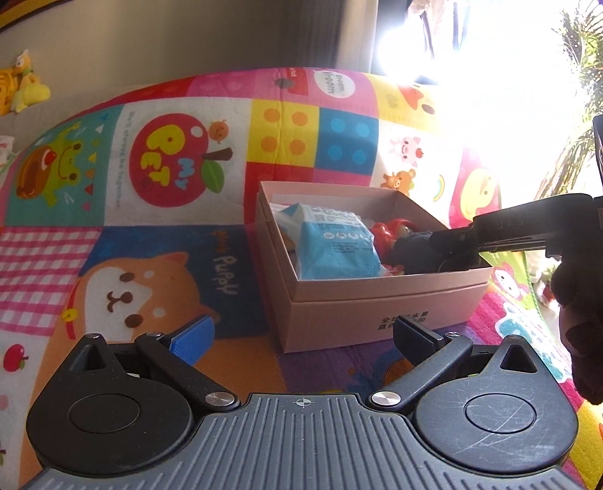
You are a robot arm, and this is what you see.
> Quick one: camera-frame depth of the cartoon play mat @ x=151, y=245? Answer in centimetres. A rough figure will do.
approximately 30 cm
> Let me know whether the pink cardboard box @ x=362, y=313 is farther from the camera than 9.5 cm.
yes
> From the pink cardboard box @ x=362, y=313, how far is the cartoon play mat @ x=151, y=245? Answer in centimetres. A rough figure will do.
approximately 25 cm
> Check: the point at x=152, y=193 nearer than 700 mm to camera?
yes
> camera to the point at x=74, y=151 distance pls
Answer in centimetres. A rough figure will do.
approximately 29 cm
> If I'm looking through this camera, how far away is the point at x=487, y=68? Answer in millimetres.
approximately 1636 mm
